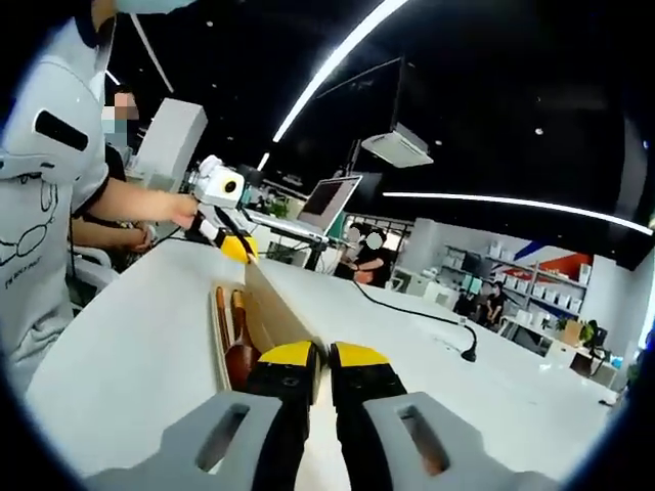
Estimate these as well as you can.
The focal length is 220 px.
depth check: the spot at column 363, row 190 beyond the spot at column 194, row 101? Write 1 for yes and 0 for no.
0
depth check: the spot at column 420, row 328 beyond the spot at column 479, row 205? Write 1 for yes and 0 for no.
0
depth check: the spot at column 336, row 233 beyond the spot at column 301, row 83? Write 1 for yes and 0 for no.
0
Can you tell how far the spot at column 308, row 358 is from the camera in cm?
9
